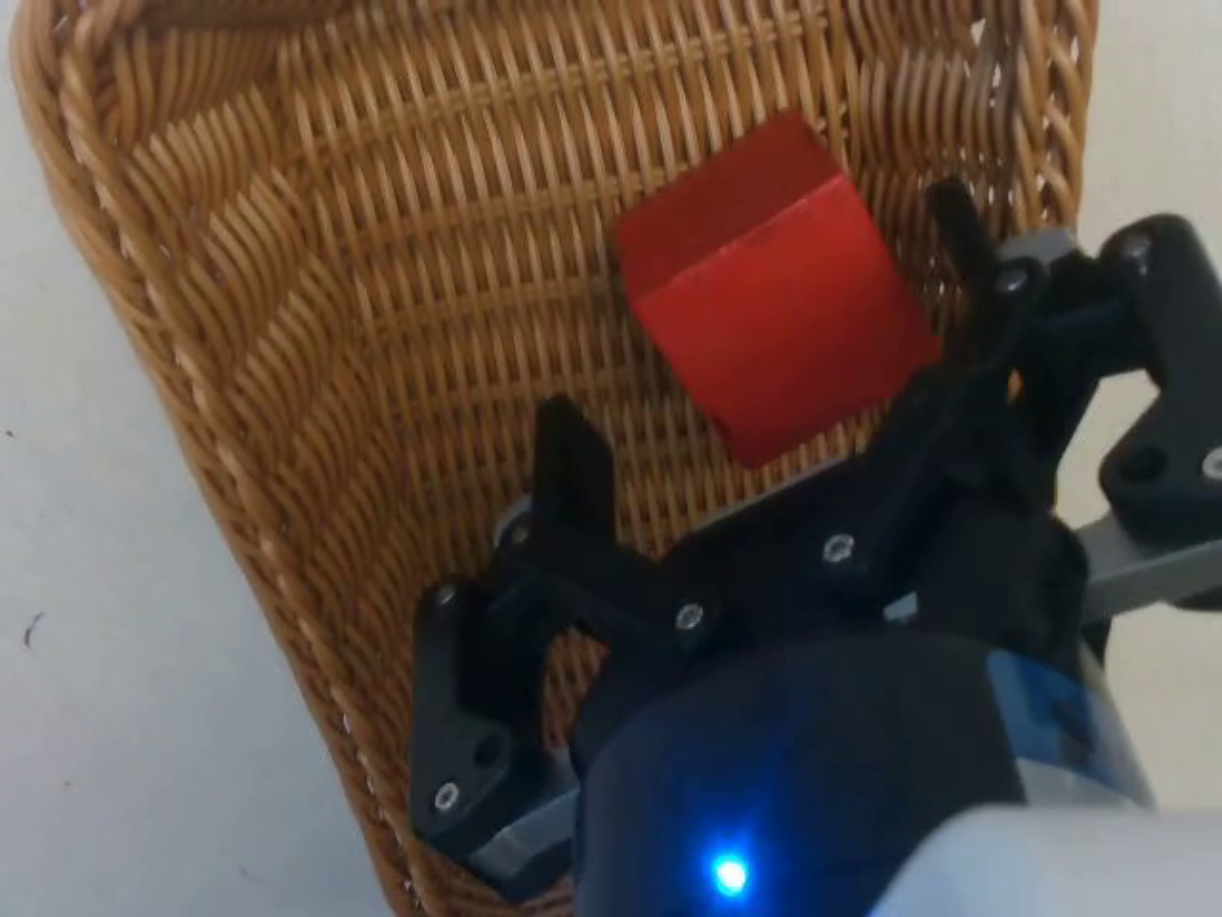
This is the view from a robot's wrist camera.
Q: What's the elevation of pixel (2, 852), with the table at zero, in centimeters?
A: approximately 0.0 cm
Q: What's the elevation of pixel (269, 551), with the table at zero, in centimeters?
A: approximately 6.6 cm
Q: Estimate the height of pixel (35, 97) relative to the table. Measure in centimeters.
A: approximately 6.7 cm
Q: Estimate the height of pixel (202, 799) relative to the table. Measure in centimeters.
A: approximately 0.0 cm
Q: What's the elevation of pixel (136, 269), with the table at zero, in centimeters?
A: approximately 6.5 cm
